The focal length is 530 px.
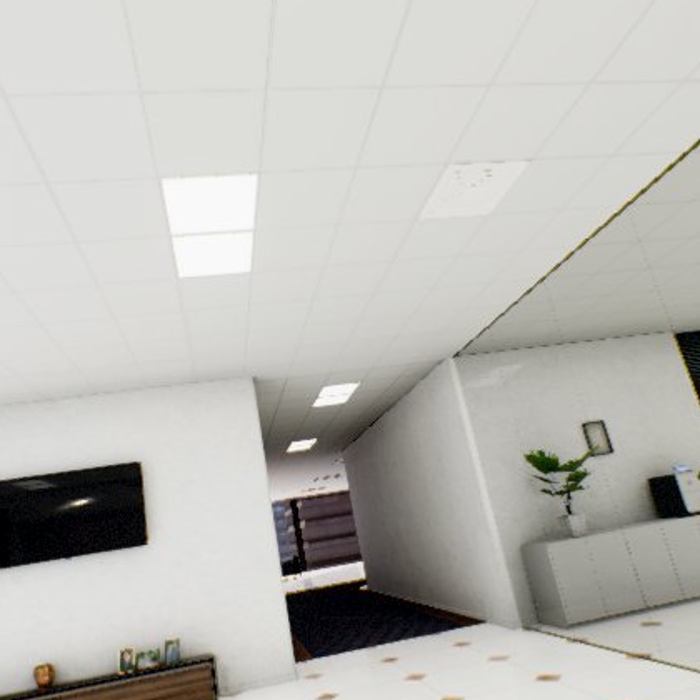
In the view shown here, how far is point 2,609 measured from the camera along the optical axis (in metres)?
4.40

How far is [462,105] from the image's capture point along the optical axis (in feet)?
8.54

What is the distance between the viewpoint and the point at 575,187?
11.4ft

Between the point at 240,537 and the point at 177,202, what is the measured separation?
349 centimetres

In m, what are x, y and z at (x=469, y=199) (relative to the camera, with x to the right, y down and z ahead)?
(0.69, -0.88, 3.34)

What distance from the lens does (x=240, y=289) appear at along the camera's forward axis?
3.80m

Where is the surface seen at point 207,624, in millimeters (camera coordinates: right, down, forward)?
(-1347, 2585, 4725)

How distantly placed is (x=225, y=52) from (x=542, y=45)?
1303 millimetres

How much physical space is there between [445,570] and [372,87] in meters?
6.27

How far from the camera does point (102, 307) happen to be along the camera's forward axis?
363cm

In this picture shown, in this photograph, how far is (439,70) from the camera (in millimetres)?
2381

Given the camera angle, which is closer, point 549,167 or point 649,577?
point 549,167

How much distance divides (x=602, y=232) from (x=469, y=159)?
168cm

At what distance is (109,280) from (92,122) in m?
1.33

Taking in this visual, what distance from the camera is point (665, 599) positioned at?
5398 mm

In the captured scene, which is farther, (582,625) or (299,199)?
(582,625)

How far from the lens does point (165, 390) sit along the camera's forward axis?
544cm

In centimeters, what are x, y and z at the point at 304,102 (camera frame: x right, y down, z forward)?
(-21, -105, 237)

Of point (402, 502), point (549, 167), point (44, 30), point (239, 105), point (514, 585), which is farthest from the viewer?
point (402, 502)

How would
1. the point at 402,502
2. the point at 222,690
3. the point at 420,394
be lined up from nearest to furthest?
the point at 222,690 < the point at 420,394 < the point at 402,502

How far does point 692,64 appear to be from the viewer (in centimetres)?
270

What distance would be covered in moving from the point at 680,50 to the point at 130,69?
235 cm

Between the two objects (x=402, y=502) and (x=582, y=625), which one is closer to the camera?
(x=582, y=625)
